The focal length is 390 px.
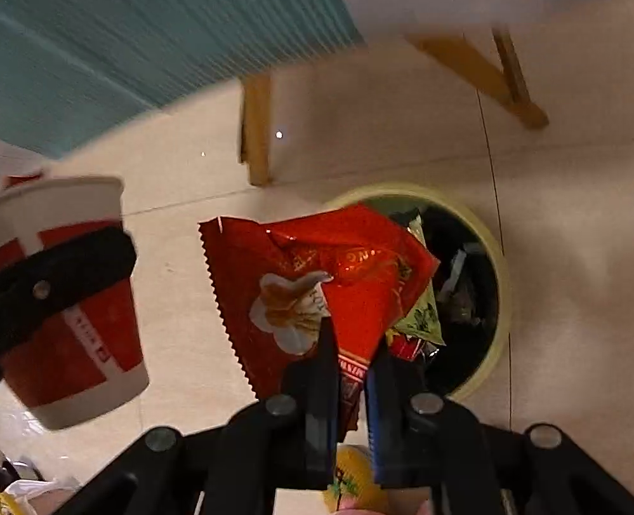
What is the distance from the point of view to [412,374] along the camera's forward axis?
0.092m

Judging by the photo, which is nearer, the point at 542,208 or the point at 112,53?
the point at 112,53

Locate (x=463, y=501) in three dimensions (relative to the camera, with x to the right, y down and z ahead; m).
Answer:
(0.022, 0.040, 0.050)

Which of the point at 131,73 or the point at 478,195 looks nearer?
the point at 131,73

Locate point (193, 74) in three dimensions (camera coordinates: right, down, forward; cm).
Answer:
(-5.3, -7.5, 14.3)

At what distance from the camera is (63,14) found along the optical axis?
0.091 meters

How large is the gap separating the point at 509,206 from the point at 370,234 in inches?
19.94

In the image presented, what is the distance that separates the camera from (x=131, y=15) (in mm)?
102

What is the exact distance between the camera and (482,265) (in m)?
0.400

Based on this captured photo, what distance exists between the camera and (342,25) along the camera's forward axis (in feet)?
0.397

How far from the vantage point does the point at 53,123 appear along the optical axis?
0.540ft

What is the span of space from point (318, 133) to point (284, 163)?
8.4cm

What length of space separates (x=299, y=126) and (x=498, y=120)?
0.361 meters

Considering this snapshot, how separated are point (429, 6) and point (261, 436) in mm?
136

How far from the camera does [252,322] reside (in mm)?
123

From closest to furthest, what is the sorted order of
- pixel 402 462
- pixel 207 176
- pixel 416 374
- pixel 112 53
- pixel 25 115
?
pixel 402 462
pixel 416 374
pixel 112 53
pixel 25 115
pixel 207 176

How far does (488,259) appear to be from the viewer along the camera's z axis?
34.6cm
